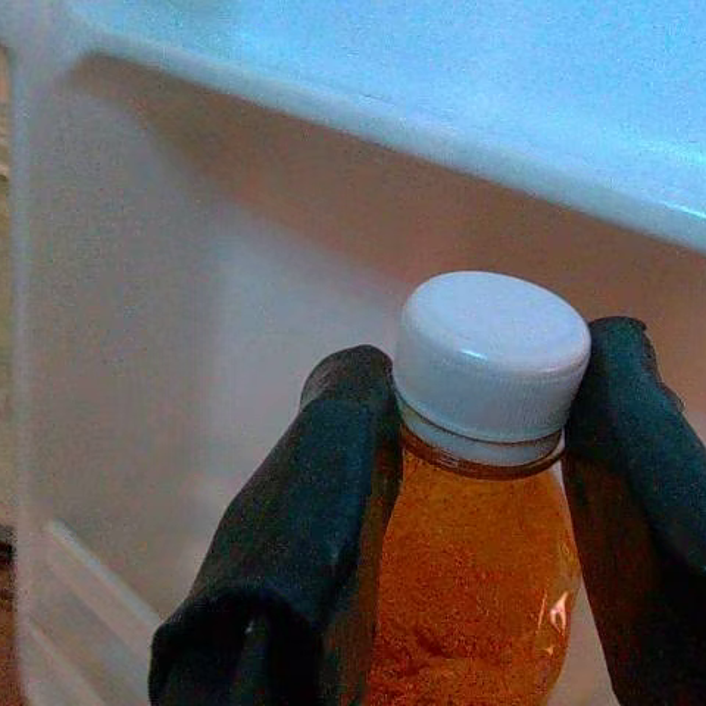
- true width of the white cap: 25 mm
